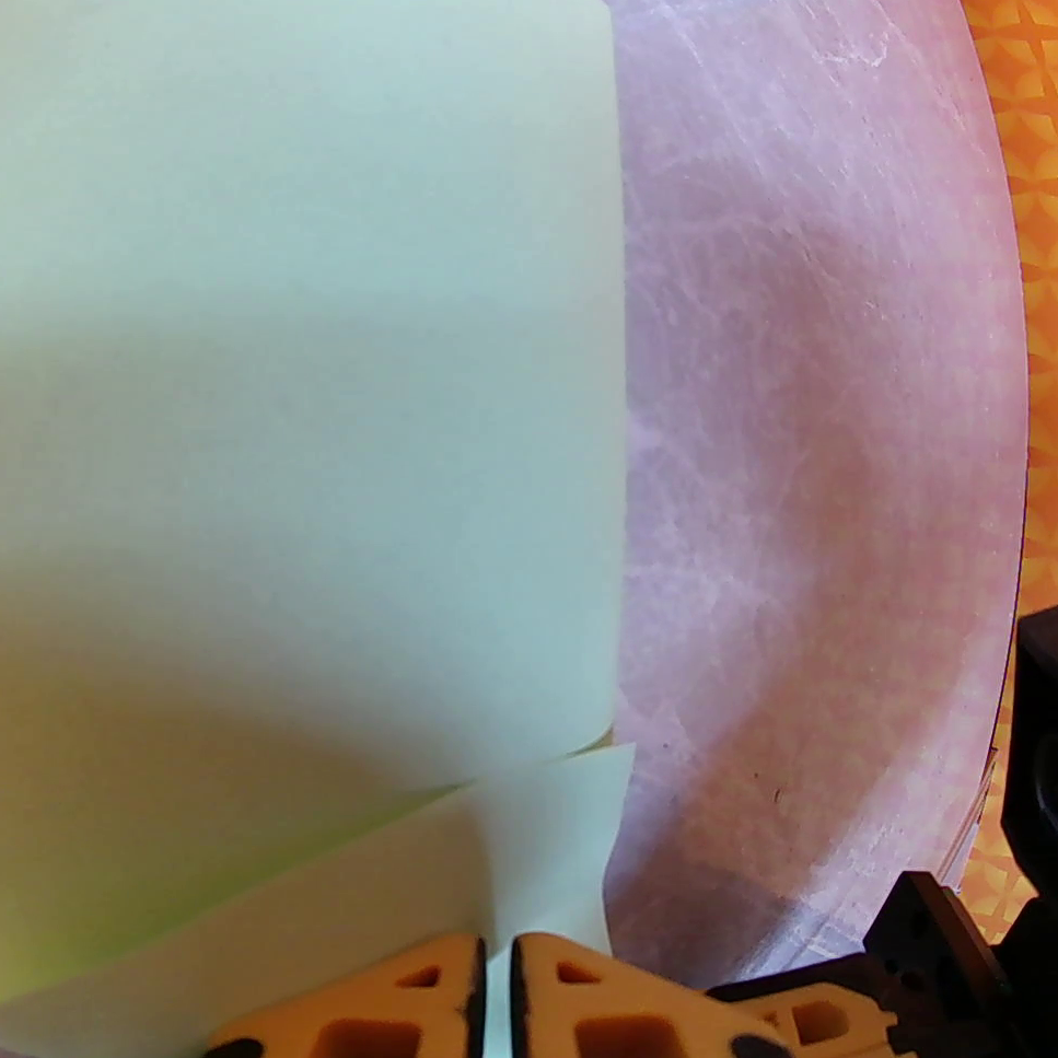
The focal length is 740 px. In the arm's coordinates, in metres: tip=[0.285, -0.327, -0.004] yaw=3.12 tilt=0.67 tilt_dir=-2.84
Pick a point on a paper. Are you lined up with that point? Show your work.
Paper: at (204, 364)
Where the gripper would land, going straight down: (408, 900)
Offset right in the image ≈ -0.025 m
Offset up in the image ≈ 0.071 m
Image right, in the arm's axes = (cos(yaw), sin(yaw)) = (cos(3.12), sin(3.12)) = (-1.000, 0.022)
Image up, in the arm's axes = (-sin(yaw), cos(yaw)) = (-0.022, -1.000)
Move = offset right × image right + offset up × image up = -0.025 × (-1.000, 0.022) + 0.071 × (-0.022, -1.000) = (0.023, -0.072) m
Goal = tip + move = (0.285, -0.327) + (0.023, -0.072) = (0.308, -0.399) m
Distance to move = √(0.023² + (-0.072)²) = 0.076 m
Lined up (within 0.02 m)? 0.076 ≥ 0.02, so no
